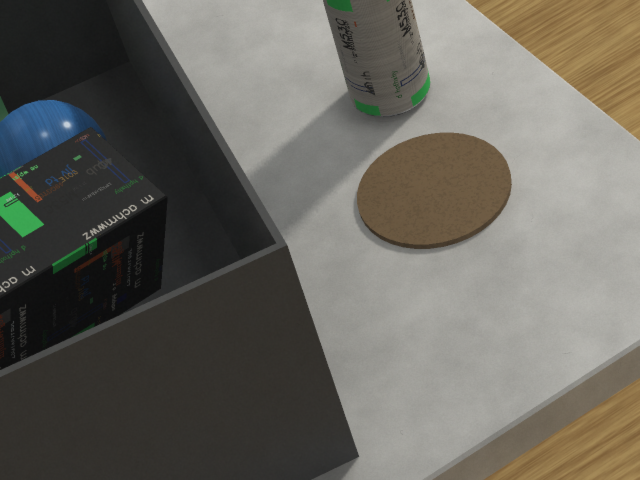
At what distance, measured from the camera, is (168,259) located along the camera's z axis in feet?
3.71

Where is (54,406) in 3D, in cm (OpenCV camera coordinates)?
(-12.8, 8.0, 88.7)

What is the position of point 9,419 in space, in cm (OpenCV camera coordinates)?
(-14.8, 8.6, 88.0)

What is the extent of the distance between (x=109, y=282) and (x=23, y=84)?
1.139 feet

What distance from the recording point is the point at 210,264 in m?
1.12

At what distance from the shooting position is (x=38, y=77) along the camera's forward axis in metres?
1.25

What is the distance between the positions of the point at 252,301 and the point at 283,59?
381mm

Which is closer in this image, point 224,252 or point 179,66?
point 179,66

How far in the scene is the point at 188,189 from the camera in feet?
3.84

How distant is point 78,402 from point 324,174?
0.32 meters

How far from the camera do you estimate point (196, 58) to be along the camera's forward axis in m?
1.26

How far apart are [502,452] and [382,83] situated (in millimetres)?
270

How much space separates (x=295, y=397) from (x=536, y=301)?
173 millimetres

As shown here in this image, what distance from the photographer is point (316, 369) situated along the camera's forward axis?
0.94 m

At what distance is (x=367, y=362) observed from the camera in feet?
3.42

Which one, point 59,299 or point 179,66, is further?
point 179,66

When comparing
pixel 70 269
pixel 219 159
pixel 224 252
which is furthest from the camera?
pixel 224 252

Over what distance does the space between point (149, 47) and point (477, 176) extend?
213mm

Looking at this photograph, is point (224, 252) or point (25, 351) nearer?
point (25, 351)

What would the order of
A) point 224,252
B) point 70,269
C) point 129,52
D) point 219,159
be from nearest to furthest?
point 70,269, point 219,159, point 224,252, point 129,52

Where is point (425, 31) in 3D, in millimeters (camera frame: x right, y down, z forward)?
(70, -139, 1230)

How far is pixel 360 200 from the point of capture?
1.13 m

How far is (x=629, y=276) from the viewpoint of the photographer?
3.426 feet
